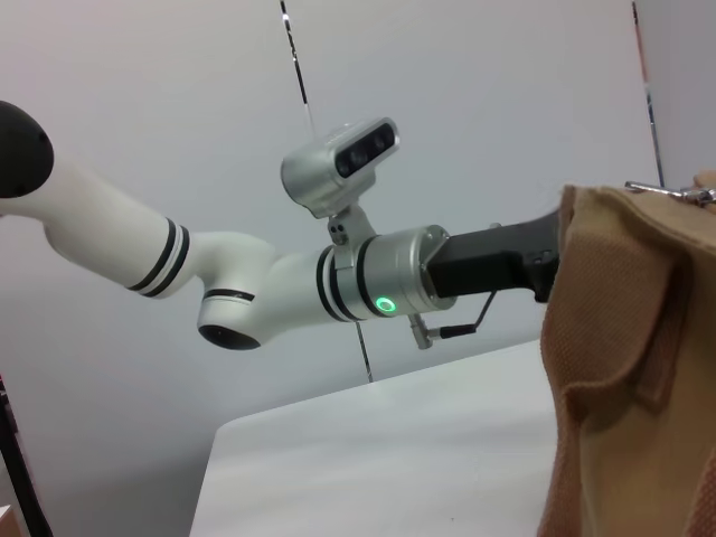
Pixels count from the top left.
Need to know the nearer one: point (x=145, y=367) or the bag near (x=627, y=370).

I'd say the bag near (x=627, y=370).

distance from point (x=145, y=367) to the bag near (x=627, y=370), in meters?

It's about 0.638 meters.

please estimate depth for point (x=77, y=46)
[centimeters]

Roughly 75.4 centimeters from the viewpoint.

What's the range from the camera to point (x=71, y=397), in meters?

Point (x=71, y=397) sits about 0.789 meters away.

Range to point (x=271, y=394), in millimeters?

818 millimeters.

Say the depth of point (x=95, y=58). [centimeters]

About 75.8 centimeters from the camera.

